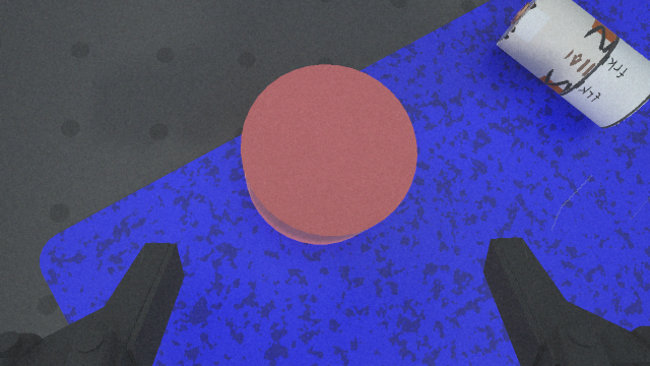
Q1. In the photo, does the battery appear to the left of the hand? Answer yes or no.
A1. No

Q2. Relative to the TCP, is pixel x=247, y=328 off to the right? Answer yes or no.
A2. No

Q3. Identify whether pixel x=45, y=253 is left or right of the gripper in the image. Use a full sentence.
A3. Measured against the claw, pixel x=45, y=253 lies left.

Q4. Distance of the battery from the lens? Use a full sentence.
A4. Measured from the camera, the battery is 6.2 inches away.

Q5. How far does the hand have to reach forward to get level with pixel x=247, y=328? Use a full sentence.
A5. In the gripper's forward direction, the gap from the tips to pixel x=247, y=328 measures 0.6 inches.

